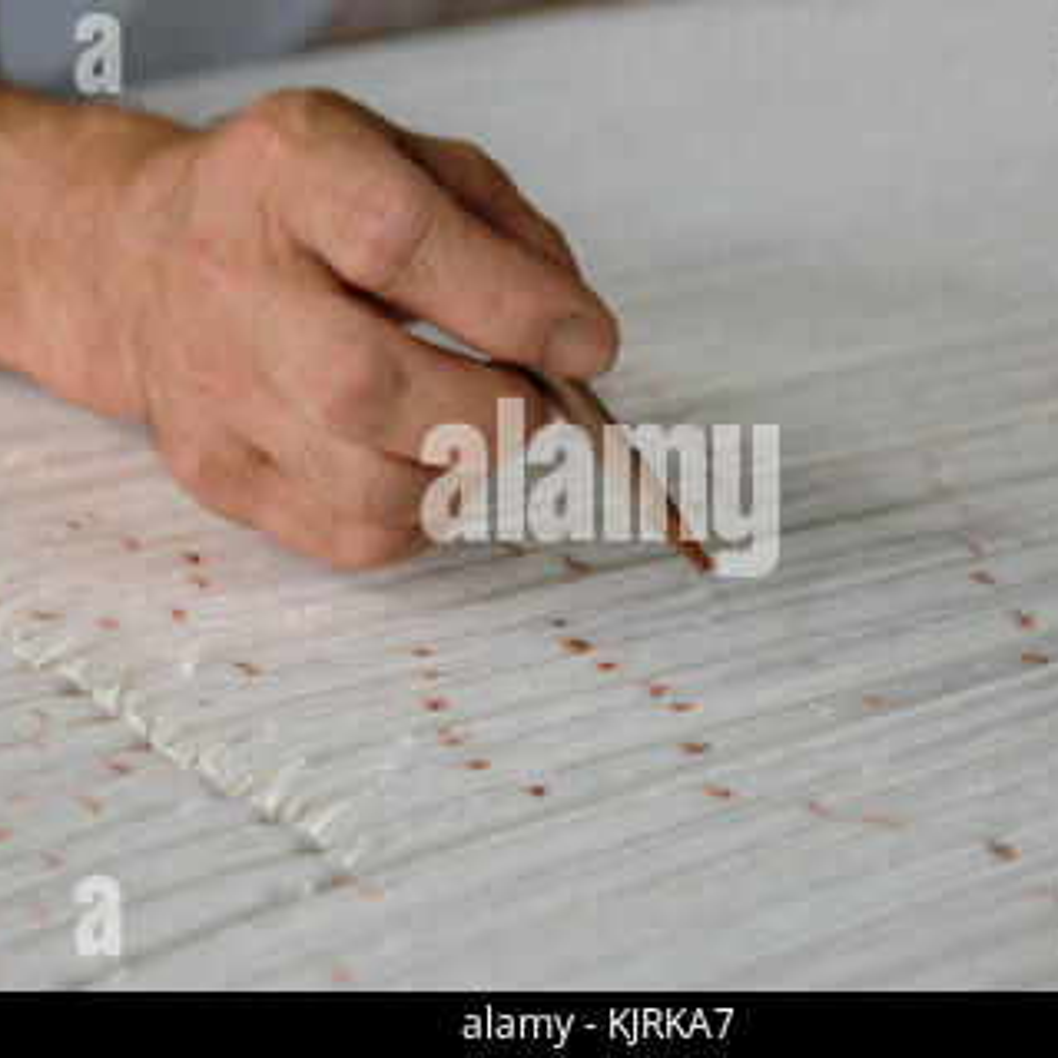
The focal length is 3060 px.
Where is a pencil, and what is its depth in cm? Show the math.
Pixel: (635, 472)
Opposite edges: (542, 373), (708, 572)
Size in the image = √((708 - 542)² + (572 - 373)²) = 259 px
Actual size ≈ 4.6 cm
Distance = focal length · actual size / size in the image = 3060 · 4.6 / 259 = 54.3 cm
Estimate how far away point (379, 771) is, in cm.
50.7
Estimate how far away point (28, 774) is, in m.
0.507
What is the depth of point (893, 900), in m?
0.477
